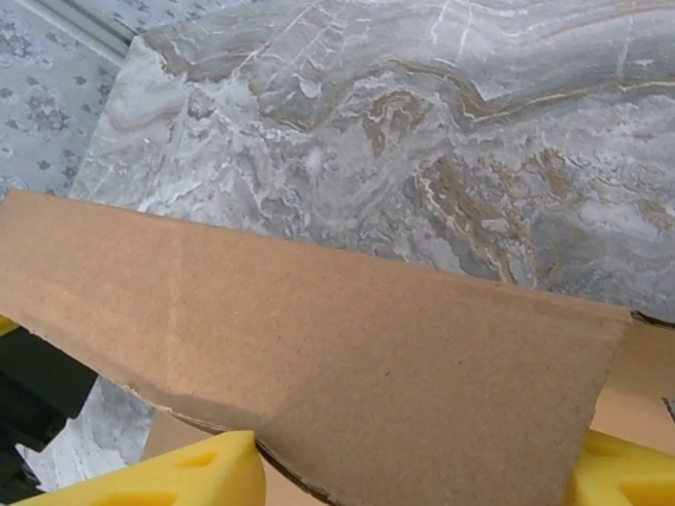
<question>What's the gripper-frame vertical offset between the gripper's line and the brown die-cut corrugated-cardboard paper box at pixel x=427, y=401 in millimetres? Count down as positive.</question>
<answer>-3</answer>
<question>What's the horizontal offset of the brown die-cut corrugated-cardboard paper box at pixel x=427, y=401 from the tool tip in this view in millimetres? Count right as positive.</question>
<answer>6</answer>
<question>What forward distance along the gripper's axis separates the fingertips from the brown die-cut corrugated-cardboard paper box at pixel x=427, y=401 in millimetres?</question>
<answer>10</answer>
